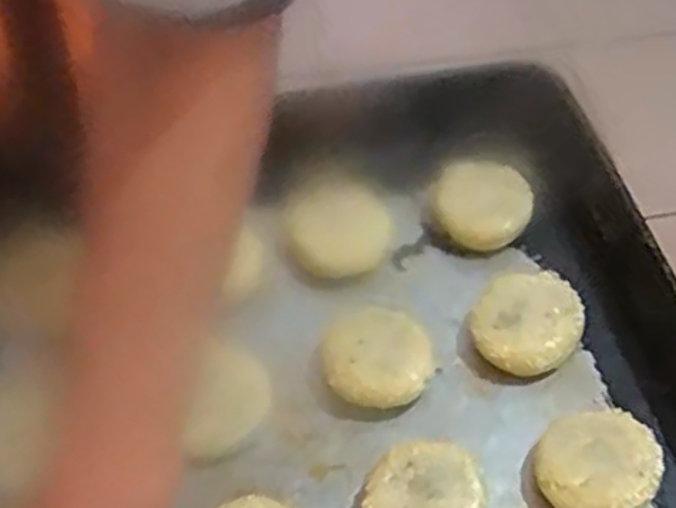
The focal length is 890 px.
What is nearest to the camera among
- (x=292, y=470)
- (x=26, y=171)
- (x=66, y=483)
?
(x=66, y=483)

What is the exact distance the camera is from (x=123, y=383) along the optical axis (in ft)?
1.11

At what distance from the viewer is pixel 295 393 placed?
47.6cm

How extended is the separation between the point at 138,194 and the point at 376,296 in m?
0.19

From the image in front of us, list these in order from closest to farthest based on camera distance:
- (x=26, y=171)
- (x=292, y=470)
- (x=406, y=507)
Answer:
(x=406, y=507), (x=292, y=470), (x=26, y=171)

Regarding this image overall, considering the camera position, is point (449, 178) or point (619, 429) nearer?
point (619, 429)

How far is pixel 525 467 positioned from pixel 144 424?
0.632 ft

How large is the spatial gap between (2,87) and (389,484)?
290 mm

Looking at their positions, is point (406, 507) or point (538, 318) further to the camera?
point (538, 318)

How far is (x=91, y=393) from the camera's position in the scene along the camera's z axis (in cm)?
33.6

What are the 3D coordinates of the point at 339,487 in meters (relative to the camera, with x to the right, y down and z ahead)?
(0.001, 0.117, 0.442)

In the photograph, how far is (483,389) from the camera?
1.537ft

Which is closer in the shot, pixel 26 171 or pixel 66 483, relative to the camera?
pixel 66 483

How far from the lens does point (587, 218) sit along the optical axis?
51.0 cm

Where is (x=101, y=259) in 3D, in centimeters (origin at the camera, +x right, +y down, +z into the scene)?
(-8.4, 0.3, 33.8)

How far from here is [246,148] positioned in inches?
13.59

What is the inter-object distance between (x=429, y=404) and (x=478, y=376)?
1.24 inches

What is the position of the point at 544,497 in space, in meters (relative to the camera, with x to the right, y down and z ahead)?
(0.100, 0.119, 0.417)

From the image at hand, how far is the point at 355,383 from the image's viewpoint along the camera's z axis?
454 mm

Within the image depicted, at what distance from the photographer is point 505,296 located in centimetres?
48.0

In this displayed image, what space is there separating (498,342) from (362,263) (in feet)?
0.32

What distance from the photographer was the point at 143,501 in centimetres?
33.4

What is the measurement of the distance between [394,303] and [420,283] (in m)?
0.03
